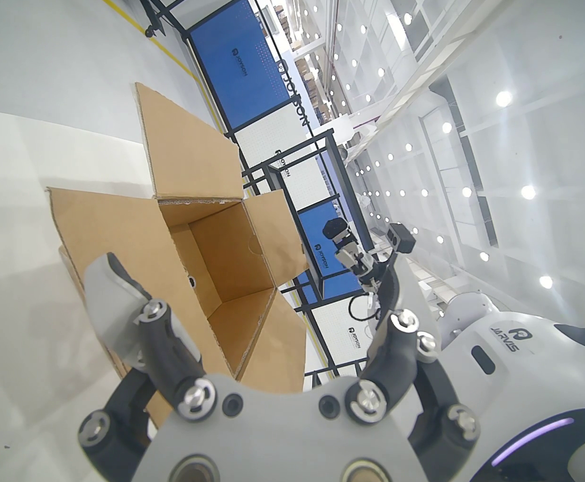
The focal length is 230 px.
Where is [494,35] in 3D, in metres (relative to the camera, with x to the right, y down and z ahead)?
(3.114, -3.162, 3.238)

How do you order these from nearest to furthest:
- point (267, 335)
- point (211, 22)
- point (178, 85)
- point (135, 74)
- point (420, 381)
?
1. point (420, 381)
2. point (267, 335)
3. point (135, 74)
4. point (178, 85)
5. point (211, 22)

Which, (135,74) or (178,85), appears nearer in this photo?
(135,74)

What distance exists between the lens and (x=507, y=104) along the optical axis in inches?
139.84

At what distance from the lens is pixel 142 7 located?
213.9cm

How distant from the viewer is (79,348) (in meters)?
0.23

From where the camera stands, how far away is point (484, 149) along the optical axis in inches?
164.77

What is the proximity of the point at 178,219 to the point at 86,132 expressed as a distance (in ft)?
0.68

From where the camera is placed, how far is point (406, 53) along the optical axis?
14.003 feet

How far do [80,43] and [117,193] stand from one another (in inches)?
66.45

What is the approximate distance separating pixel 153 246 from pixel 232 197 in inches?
10.72

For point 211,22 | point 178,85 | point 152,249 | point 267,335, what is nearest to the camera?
point 152,249

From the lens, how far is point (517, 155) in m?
3.69

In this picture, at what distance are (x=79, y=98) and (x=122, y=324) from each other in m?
1.66

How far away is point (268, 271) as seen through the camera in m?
0.55

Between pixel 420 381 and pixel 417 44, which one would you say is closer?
pixel 420 381

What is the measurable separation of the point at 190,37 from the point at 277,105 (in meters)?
1.46

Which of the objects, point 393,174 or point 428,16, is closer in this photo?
point 428,16

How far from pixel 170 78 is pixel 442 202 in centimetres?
575.7

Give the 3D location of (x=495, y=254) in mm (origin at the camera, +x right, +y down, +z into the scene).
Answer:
(4182, 265, 4642)

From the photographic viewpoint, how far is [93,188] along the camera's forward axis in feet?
1.09

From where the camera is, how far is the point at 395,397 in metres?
0.06

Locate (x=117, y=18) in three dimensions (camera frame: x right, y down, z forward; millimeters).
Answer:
(-1429, -1837, 1635)
